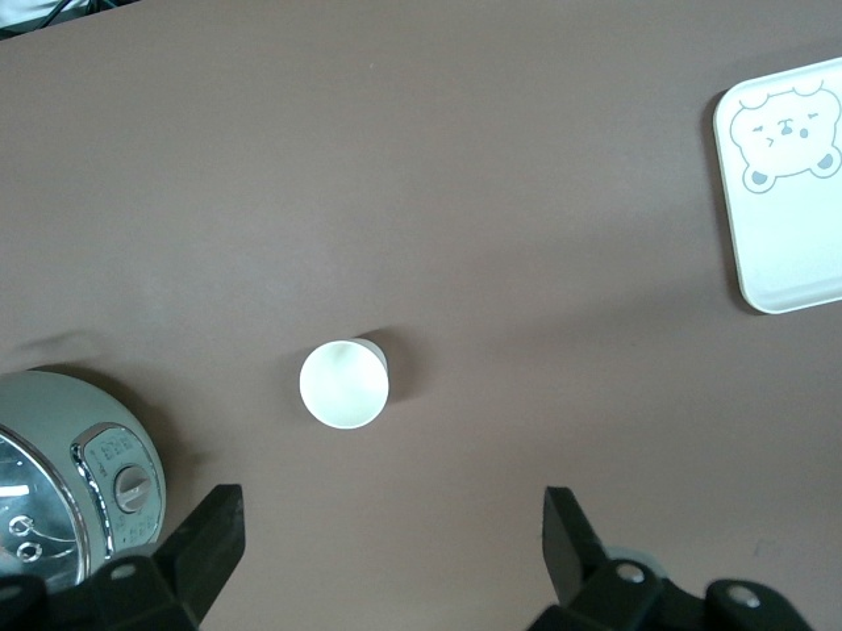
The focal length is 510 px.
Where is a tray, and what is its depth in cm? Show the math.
Position in the image: (776, 121)
Edges: (778, 74), (778, 312)
Span in pixels = 312 − 74 = 238 px
Real span ≈ 22.4 cm
Depth = focal length × real span ÷ span in pixels = 510 × 22.4 ÷ 238 = 48.0 cm
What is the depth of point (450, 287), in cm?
50.7
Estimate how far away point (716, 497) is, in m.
0.52
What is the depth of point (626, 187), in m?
0.49
